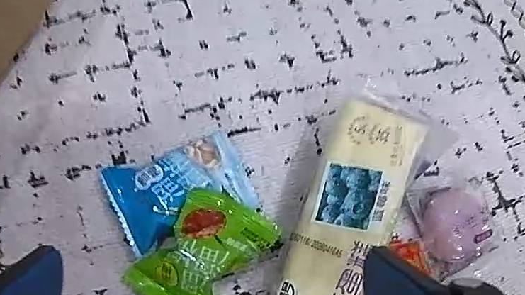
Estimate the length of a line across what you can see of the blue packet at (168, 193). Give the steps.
Actual size ≈ 6.5 cm
Edge pixels: (116, 214), (242, 164)
Size in the image = √((242 − 116)² + (214 − 164)²) = 136 px
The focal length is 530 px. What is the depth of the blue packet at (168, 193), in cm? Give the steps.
Depth = focal length × actual size / size in the image = 530 × 6.5 / 136 = 25.3 cm
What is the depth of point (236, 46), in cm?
29.3
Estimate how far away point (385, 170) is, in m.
0.219
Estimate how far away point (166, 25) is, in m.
0.299
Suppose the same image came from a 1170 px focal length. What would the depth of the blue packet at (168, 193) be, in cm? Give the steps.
Depth = focal length × actual size / size in the image = 1170 × 6.5 / 136 = 55.9 cm
